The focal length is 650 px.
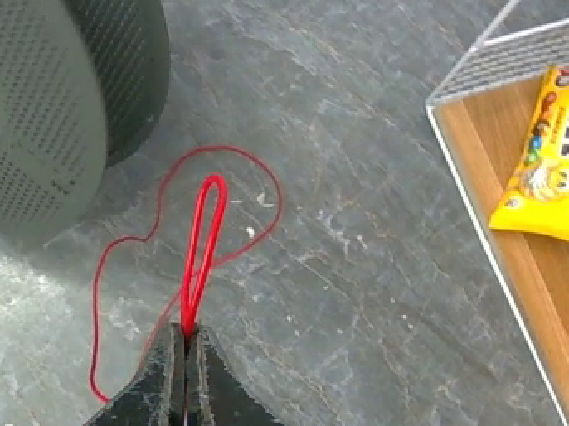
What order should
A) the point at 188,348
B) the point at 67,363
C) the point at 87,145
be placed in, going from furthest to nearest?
the point at 67,363 → the point at 87,145 → the point at 188,348

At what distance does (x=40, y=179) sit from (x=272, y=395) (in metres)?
0.20

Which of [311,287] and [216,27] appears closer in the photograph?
[311,287]

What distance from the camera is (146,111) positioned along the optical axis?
12.99 inches

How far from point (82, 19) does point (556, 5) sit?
391 mm

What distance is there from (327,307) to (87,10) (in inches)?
9.54

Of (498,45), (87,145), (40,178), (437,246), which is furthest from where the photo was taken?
(437,246)

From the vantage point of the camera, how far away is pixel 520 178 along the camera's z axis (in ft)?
1.50

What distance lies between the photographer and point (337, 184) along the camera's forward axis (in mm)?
466

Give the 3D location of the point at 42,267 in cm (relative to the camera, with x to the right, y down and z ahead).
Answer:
(-16.1, 3.6, 41.6)

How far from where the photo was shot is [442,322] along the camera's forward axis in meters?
0.45

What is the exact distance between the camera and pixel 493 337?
44.9 cm

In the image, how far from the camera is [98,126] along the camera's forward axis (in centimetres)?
28.3

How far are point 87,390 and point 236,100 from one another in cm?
22.8

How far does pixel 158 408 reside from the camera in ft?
0.31

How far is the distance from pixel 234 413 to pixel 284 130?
390 millimetres

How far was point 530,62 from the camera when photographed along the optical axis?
0.47 m

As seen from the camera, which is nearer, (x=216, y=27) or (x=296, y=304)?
(x=296, y=304)

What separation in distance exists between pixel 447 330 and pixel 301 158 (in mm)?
153

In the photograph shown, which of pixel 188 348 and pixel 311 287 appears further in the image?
pixel 311 287

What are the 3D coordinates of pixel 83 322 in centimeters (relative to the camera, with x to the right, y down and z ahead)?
(-13.1, 7.2, 40.9)

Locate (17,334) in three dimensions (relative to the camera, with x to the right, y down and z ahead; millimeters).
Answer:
(-174, 79, 400)

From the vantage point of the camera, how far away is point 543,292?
0.45 m
